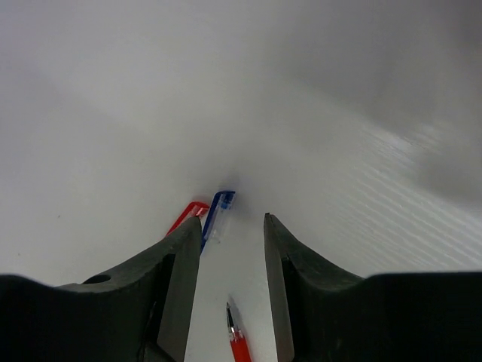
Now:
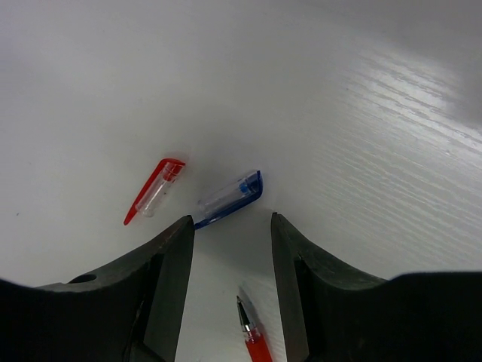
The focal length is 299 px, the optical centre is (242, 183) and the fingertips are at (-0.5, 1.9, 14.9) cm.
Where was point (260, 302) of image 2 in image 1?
[245, 309]
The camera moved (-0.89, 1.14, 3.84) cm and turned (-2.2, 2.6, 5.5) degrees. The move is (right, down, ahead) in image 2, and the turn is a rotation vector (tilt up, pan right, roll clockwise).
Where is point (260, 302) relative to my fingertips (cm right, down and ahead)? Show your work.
Match in image 1: (245, 309)
Lens distortion: small
Without the rotation = (245, 309) rotated by (2.2, -2.6, -5.5) degrees = (243, 295)
Shift in x = 243 - 260 = -17 px
Pixels from centre = 243 - 242 = 1 px
Depth = (focal length · move right - pixels from centre · move ahead) / shift = (299 · (-0.89) - 1 · 3.84) / (-17) = (-266.11 - 3.84) / (-17) = -269.95 / (-17) = 15.9 cm
Right of the camera = (x - centre x) · depth / focal length = (260 - 242) · 15.9 / 299 = 1.0 cm
Down from the camera = (y - centre y) · depth / focal length = (302 - 183) · 15.9 / 299 = 6.3 cm
From the fingertips = (right, down, depth) - fingertips = (1.0, 6.3, 15.9) - (-0.5, 1.9, 14.9) = (1.5, 4.4, 1.0) cm
Is that point where the fingertips would close? no
